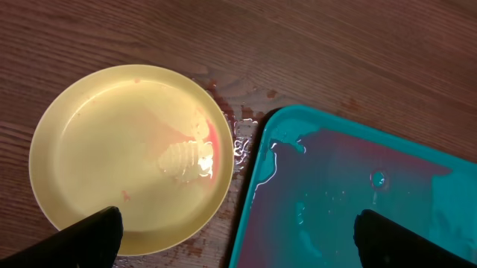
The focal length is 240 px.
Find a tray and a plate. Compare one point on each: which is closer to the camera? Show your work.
Tray: pixel (358, 185), depth ~ 32.8 cm
Plate: pixel (112, 149), depth ~ 25.1 cm
Depths: 25.1 < 32.8
Answer: plate
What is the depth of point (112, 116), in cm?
25.2
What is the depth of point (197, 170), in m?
0.271
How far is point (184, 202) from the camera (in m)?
0.265
